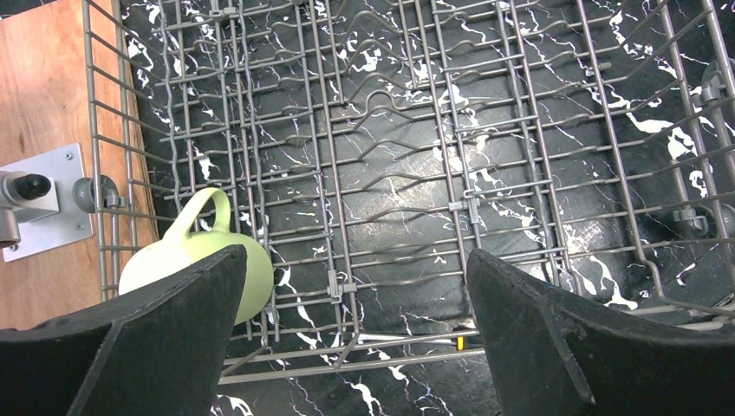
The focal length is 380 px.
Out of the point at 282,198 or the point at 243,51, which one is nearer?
the point at 282,198

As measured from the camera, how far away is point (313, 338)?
0.34 metres

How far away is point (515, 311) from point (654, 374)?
1.92 inches

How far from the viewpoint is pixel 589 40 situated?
1.087ft

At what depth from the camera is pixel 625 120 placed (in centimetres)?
32.3

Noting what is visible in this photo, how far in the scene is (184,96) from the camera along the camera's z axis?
37.3 centimetres

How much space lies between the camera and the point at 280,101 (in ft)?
1.20

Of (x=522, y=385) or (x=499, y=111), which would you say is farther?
(x=499, y=111)

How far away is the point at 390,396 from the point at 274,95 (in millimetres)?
299

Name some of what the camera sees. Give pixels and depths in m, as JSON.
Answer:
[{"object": "dish rack", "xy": [468, 206], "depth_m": 0.325}]

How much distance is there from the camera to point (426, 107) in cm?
34.8

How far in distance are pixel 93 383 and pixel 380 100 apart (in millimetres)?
327

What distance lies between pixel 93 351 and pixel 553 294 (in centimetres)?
10.1

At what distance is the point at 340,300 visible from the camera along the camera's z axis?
1.055 ft

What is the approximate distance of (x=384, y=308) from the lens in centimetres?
33.1

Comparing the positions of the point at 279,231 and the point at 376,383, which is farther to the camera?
the point at 279,231

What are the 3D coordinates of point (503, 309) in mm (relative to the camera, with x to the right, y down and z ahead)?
(43, 30, 114)

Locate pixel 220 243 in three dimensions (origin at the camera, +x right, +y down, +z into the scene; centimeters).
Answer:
(-10.5, 2.4, 27.9)
